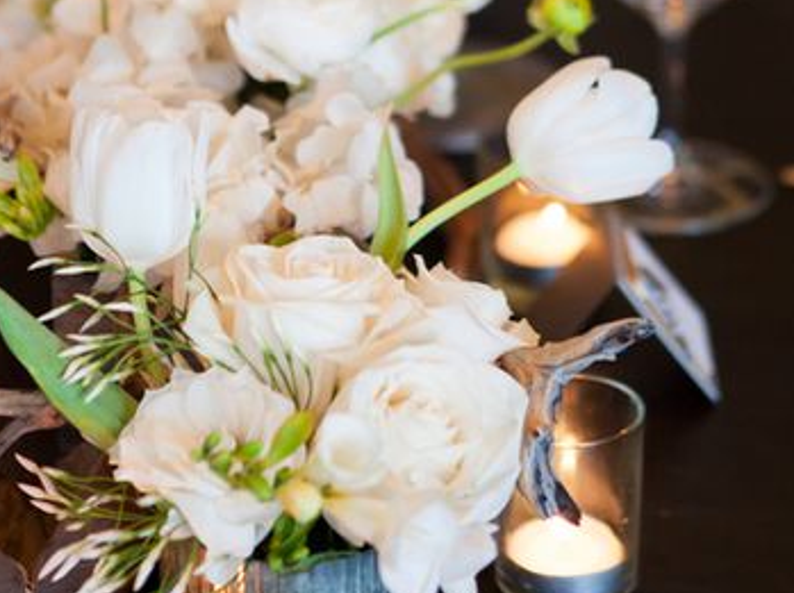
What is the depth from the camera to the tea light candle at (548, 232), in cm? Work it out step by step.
Opposite edges: (494, 236), (591, 236)
Actual size across the view ≈ 3.8 cm
Size in pixels = 591 - 494 = 97 px
Focal length ≈ 2530 px
Distance from the camera = focal length · actual size / size in pixels = 2530 · 3.8 / 97 = 99.1 cm
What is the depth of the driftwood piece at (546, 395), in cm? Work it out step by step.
Opposite edges: (617, 319), (539, 519)
Actual size across the view ≈ 6.3 cm
Size in pixels = √((617 - 539)² + (519 - 319)²) = 215 px
Distance from the camera = focal length · actual size / size in pixels = 2530 · 6.3 / 215 = 74.1 cm
